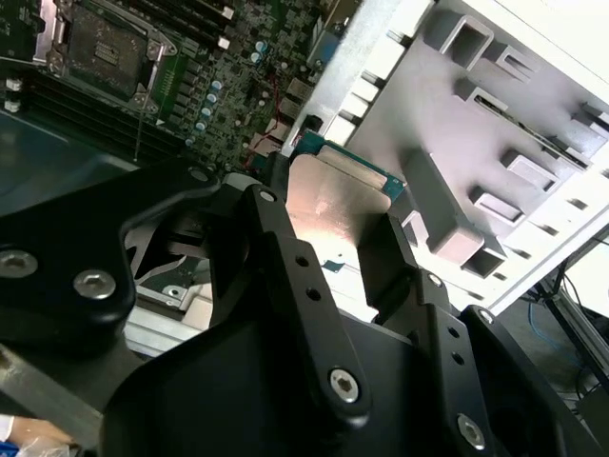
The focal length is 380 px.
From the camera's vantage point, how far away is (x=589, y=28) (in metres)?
0.307

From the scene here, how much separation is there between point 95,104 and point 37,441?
99.3cm

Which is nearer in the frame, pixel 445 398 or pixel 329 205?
pixel 445 398

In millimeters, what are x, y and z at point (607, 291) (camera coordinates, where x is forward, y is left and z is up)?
(1417, -1157, -247)

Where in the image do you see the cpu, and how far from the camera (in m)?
[335, 202], 0.146 m

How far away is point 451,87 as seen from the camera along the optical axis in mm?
335

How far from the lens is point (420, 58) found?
12.68 inches

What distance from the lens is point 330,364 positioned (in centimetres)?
6.5

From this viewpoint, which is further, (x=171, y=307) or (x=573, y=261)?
(x=573, y=261)

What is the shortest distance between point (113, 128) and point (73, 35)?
0.257 ft

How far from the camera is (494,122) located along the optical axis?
13.82 inches

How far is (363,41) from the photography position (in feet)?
0.549

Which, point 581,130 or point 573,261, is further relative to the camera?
point 573,261

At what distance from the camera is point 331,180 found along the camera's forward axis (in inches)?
5.53

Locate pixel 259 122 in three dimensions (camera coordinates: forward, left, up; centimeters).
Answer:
(34.0, 3.9, 9.4)

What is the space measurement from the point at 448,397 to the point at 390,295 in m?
0.056

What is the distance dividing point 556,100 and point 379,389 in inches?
14.62

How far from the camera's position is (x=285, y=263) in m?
0.083
